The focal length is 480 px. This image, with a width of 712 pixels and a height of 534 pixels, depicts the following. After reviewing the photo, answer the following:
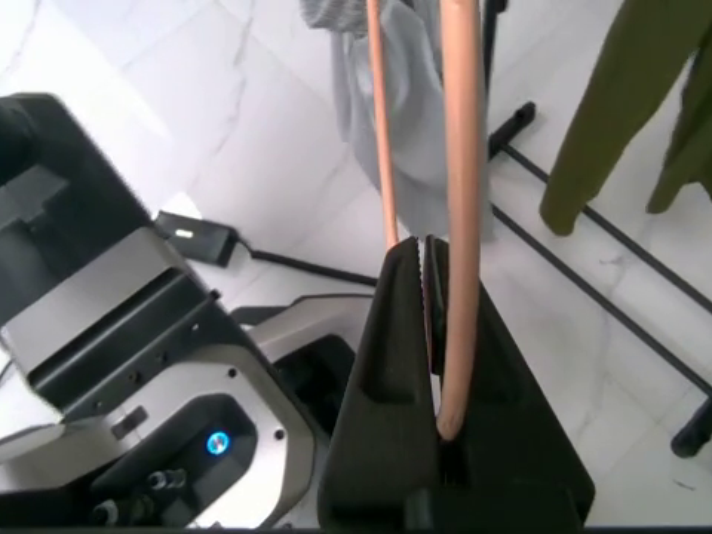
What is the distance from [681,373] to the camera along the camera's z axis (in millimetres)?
941

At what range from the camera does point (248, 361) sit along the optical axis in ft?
1.283

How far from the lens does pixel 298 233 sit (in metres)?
1.185

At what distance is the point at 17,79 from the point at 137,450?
1579mm

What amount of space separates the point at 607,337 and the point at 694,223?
341 millimetres

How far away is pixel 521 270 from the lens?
106.8 cm

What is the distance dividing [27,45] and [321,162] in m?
1.060

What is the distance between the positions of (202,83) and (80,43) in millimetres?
454

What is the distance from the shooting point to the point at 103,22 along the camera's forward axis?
1511mm

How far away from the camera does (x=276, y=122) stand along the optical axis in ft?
4.267

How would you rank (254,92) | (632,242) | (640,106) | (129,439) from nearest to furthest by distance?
(129,439)
(640,106)
(632,242)
(254,92)

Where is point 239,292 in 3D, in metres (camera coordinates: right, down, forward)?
(-0.278, 0.061, 1.159)

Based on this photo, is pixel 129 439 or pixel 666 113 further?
pixel 666 113

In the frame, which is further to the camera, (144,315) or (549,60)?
(549,60)

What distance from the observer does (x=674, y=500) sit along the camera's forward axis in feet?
2.884

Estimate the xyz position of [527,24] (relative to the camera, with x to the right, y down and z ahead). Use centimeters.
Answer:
(46.7, -66.4, 127.3)

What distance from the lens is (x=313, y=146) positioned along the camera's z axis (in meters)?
1.259

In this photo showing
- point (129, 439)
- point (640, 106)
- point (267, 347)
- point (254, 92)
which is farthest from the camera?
point (254, 92)

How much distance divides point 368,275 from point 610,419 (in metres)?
0.598

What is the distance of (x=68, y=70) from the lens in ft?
4.801

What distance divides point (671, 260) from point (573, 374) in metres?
0.342

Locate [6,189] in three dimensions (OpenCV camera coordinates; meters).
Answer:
(-0.310, -0.069, 0.435)

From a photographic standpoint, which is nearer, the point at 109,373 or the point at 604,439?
the point at 109,373
